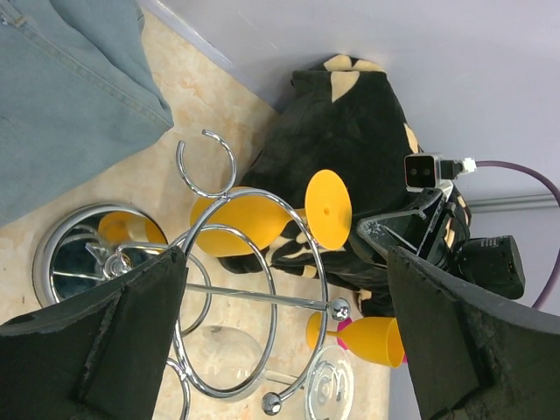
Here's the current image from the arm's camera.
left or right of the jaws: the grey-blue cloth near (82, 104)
left
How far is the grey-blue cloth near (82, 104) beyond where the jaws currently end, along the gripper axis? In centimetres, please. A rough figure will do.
23 centimetres
